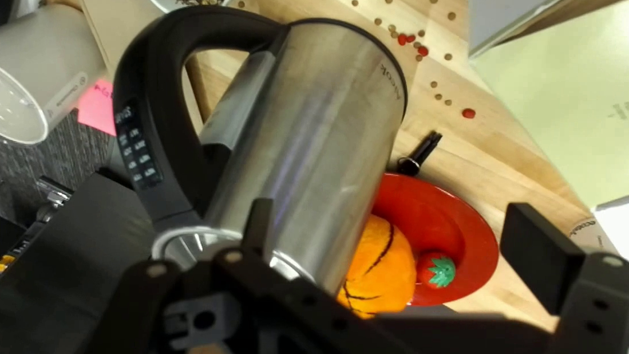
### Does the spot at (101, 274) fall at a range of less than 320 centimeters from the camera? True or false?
True.

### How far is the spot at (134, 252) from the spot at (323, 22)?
Around 2161 millimeters.

